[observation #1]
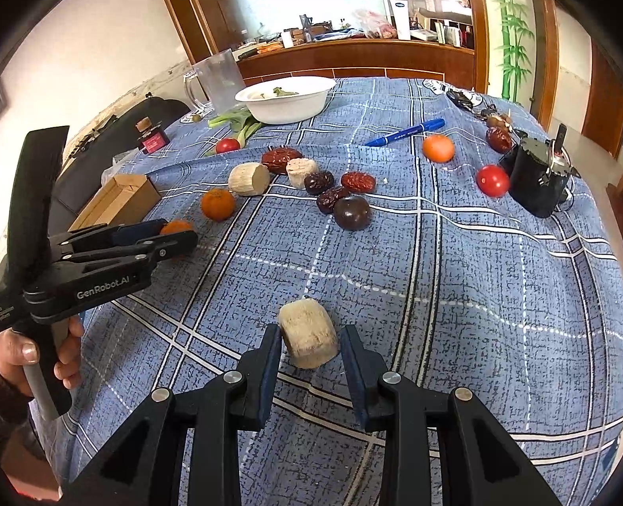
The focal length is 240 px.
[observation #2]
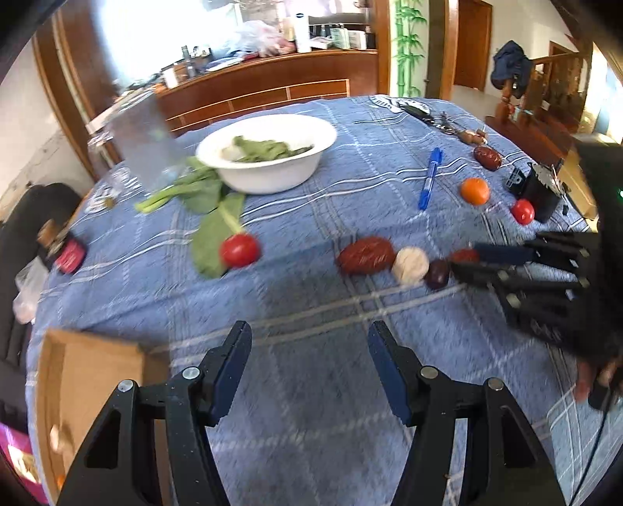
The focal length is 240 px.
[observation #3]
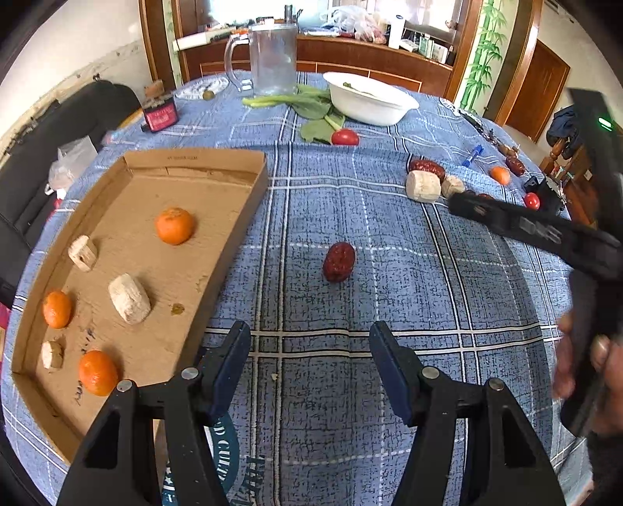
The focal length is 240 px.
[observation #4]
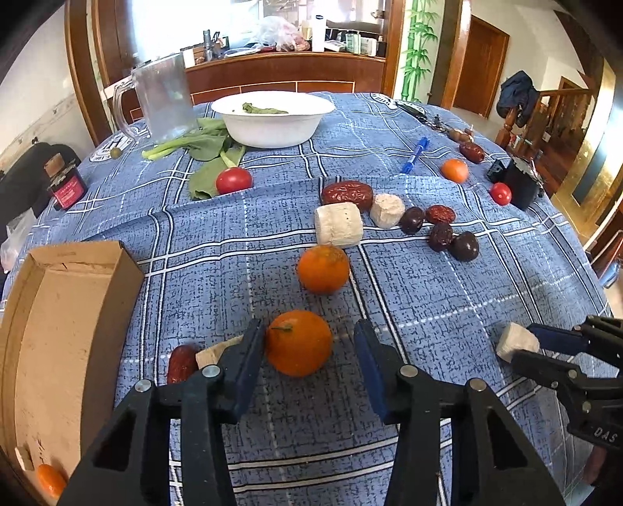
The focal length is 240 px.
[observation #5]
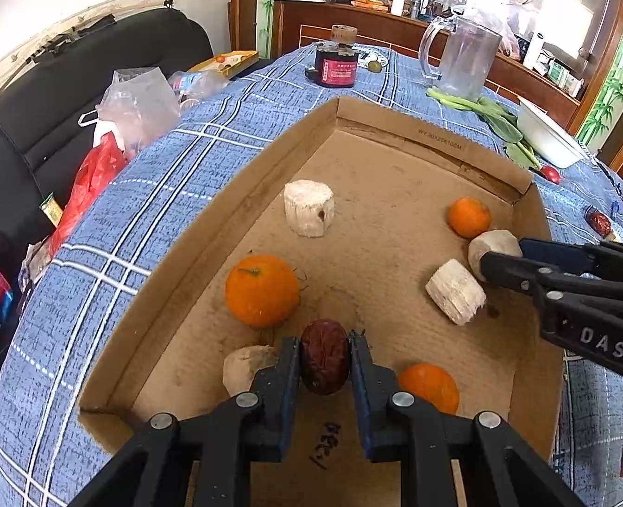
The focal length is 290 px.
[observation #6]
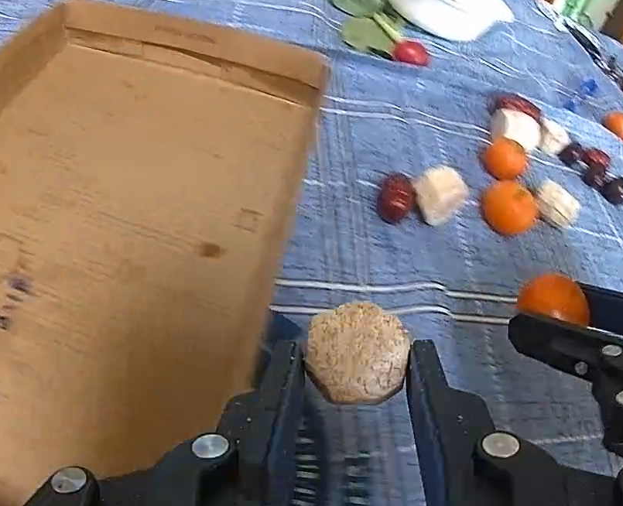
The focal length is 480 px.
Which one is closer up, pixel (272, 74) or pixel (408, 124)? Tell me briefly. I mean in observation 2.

Pixel (408, 124) is the nearer one.

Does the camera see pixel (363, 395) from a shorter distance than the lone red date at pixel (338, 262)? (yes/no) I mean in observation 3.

Yes.

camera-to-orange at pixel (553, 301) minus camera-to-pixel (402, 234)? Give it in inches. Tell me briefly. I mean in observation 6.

About -3.8in.

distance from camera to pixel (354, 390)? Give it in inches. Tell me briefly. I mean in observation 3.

It's roughly 5.4in from the lens.

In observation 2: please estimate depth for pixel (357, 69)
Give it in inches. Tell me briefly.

Around 23.2in.

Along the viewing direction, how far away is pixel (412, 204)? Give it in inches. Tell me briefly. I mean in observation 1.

Maybe 7.1in.

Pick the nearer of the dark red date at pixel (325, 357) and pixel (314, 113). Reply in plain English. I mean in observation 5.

The dark red date at pixel (325, 357), by the look of it.

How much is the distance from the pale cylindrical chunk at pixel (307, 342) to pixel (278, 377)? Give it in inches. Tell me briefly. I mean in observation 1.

Just about 1.6in.

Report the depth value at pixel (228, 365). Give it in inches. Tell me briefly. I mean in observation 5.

Maybe 4.5in.

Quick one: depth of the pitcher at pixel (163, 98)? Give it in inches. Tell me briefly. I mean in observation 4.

It's roughly 9.0in from the lens.

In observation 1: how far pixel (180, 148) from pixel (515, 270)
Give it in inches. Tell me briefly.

About 20.4in apart.

